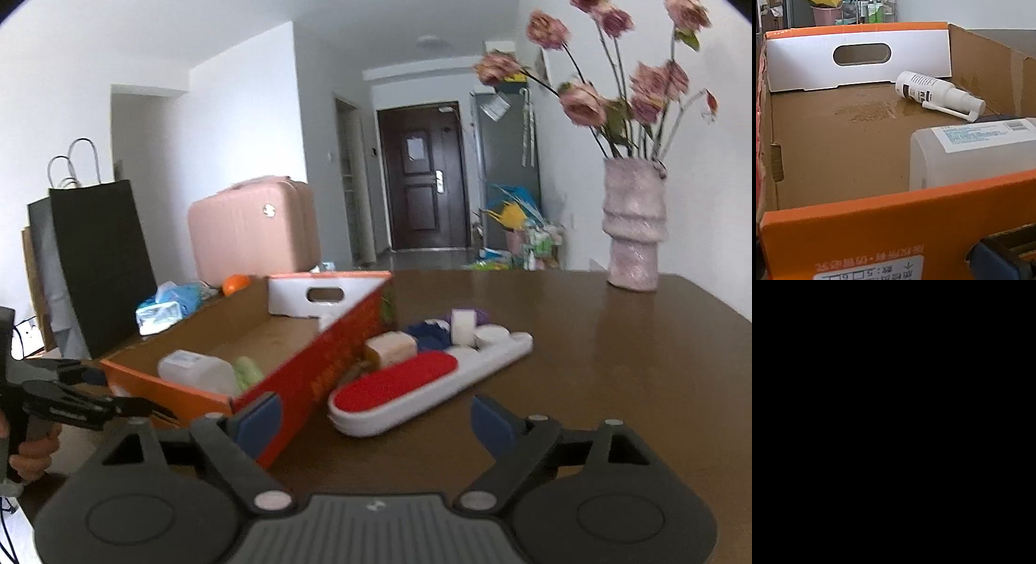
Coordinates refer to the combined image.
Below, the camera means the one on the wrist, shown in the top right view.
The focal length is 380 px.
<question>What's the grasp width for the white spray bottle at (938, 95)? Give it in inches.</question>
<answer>1.2 in</answer>
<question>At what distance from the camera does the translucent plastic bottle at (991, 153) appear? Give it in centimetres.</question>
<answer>16.3 cm</answer>
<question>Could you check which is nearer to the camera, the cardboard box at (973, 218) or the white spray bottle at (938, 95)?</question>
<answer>the cardboard box</answer>
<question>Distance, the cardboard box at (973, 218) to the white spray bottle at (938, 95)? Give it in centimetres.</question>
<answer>23.0 cm</answer>
